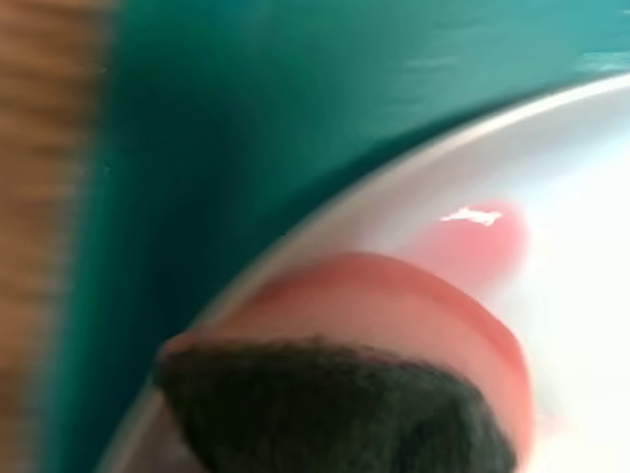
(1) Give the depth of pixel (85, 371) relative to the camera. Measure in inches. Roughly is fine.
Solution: approx. 4 inches
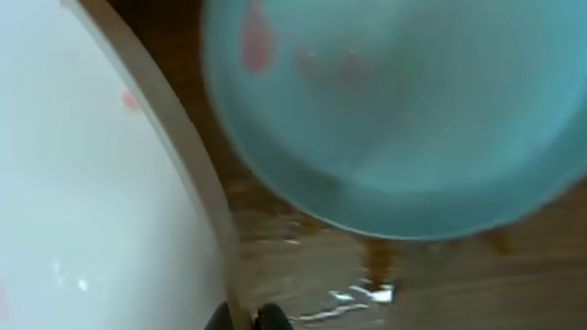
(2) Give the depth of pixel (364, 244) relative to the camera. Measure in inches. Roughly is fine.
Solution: approx. 11 inches
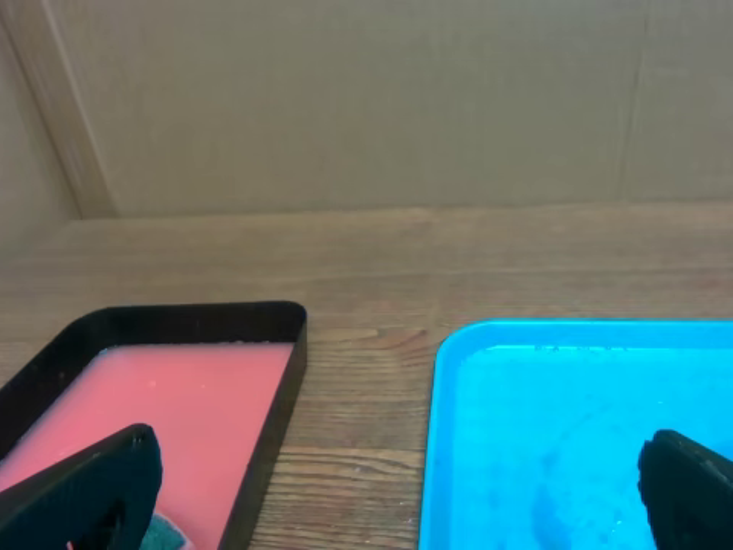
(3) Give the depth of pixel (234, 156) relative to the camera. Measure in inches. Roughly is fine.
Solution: approx. 25 inches
